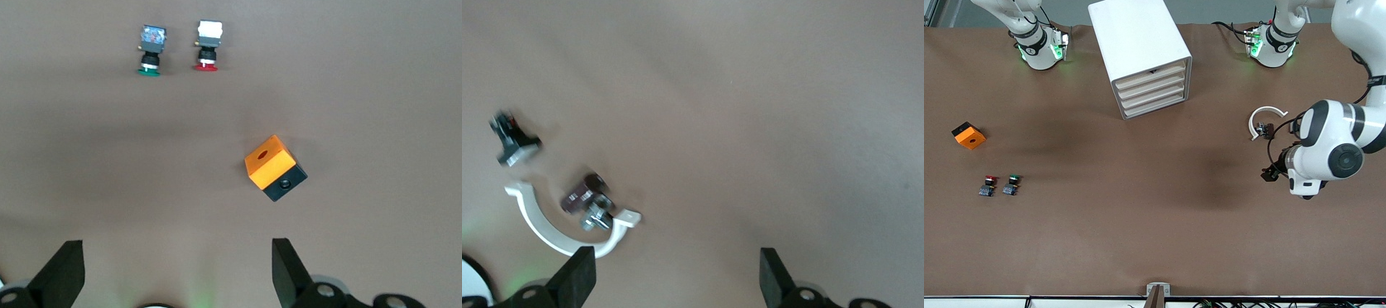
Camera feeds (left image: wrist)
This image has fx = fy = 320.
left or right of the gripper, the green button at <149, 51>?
Left

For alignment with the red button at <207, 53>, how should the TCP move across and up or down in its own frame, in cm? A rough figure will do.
3 cm right, 14 cm up

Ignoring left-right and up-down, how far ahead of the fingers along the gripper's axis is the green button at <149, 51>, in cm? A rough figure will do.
37 cm

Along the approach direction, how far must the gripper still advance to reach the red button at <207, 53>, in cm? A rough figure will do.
36 cm

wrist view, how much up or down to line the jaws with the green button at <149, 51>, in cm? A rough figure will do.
14 cm up

